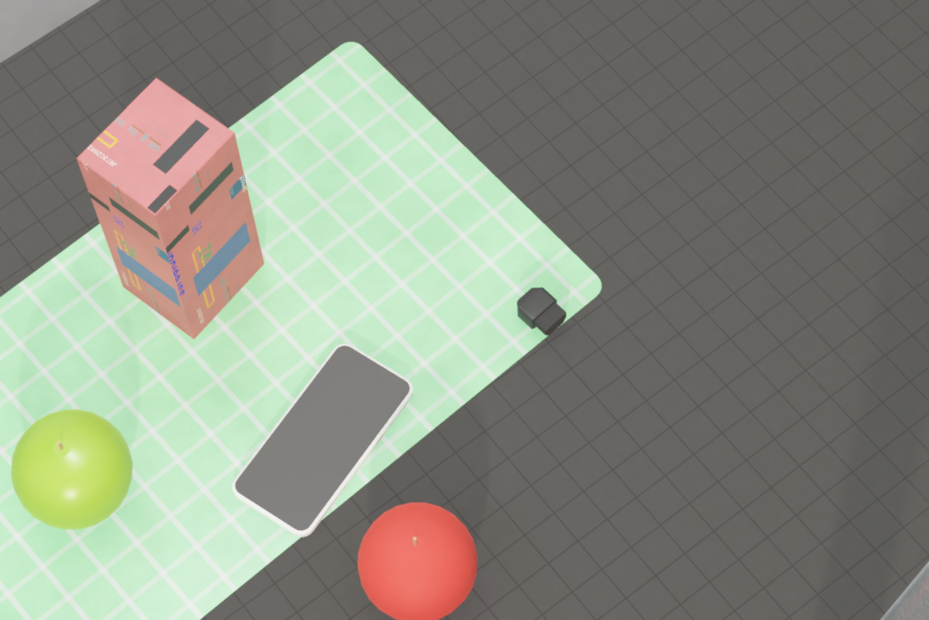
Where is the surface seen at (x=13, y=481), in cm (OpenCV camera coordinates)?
(-31.2, 11.9, 152.8)

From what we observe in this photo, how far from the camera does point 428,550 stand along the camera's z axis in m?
1.474

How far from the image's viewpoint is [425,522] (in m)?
1.485

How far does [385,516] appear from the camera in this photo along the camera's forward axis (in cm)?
149.9

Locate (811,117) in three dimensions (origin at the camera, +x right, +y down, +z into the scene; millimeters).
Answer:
(267, -148, 1700)

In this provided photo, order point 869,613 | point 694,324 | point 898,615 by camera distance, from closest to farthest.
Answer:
point 898,615 → point 869,613 → point 694,324

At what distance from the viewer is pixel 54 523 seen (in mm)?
1525

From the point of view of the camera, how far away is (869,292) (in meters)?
1.634

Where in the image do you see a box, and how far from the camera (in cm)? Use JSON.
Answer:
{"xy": [173, 207], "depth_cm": 147.0}

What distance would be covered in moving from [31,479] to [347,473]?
8.71 inches

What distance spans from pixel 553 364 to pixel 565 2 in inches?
12.41

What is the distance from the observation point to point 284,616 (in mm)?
1534

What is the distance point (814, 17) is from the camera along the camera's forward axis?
5.710ft

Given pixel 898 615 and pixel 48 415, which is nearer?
pixel 898 615

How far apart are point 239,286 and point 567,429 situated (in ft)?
0.875

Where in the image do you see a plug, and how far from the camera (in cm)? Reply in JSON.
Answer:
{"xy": [540, 311], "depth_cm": 161.5}

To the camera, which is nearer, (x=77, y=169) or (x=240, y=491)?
(x=240, y=491)

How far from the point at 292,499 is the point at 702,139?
425mm

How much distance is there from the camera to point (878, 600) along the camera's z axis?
1.530m
